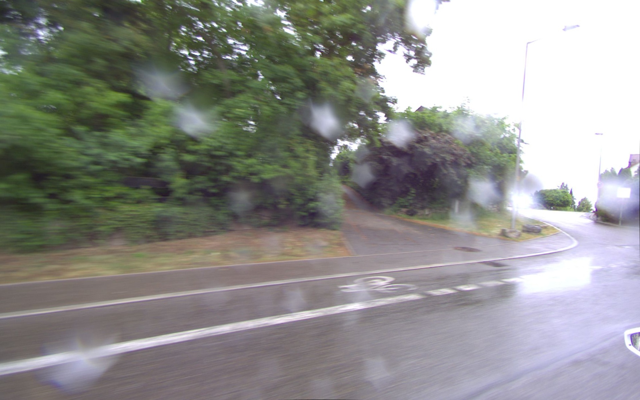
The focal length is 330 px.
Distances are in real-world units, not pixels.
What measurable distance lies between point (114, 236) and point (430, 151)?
36.5 ft

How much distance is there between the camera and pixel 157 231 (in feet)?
25.1

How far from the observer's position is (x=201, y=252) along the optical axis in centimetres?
714

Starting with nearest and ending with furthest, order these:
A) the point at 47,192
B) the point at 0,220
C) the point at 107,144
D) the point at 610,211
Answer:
1. the point at 0,220
2. the point at 47,192
3. the point at 107,144
4. the point at 610,211

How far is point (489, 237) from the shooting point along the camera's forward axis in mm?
11610

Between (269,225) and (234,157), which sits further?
(269,225)

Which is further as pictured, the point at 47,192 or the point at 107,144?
the point at 107,144

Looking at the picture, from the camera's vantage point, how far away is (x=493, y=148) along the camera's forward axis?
1835cm

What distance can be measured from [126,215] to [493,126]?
15.1 meters

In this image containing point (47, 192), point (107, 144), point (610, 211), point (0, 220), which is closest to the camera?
point (0, 220)

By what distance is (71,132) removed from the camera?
749 centimetres

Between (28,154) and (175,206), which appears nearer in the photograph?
(28,154)

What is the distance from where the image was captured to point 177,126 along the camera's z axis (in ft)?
27.0

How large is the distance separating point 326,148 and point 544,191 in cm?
5106

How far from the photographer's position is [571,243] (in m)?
11.5

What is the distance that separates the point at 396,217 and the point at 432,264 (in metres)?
5.97

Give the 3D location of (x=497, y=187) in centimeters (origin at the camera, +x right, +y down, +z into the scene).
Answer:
(1167, -93, 2188)

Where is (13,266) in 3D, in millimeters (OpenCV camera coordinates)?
(-5106, 1023, 5420)

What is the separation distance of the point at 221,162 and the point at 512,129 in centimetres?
1550

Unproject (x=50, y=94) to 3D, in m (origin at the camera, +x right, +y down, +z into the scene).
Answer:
(-5.34, -2.04, 6.44)

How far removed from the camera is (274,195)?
10.8m

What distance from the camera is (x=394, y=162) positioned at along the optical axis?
13877mm

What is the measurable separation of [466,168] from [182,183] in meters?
12.9
